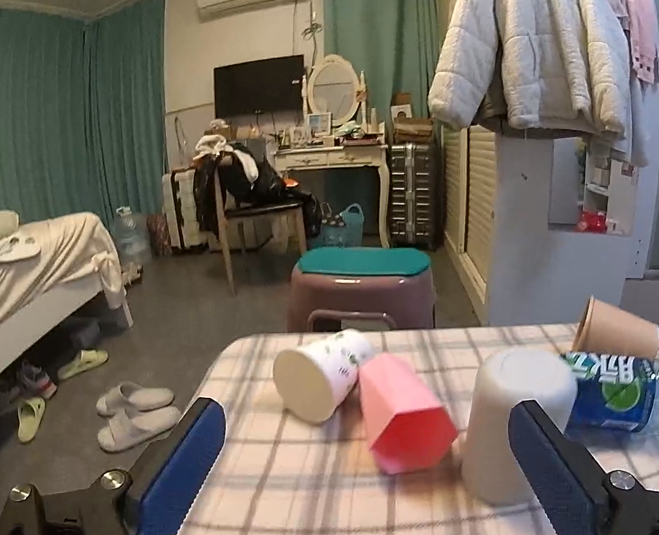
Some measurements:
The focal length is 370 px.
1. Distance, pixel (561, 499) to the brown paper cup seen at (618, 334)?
12.4 inches
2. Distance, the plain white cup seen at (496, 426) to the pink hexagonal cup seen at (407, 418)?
2.5 inches
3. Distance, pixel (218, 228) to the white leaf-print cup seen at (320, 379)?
69.5 inches
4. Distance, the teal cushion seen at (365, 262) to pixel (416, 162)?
62.6 inches
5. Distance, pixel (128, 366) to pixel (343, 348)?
53.6 inches
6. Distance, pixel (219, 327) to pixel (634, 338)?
63.0 inches
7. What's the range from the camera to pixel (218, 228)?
76.0 inches
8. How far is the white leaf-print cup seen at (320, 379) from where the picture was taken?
11.6 inches
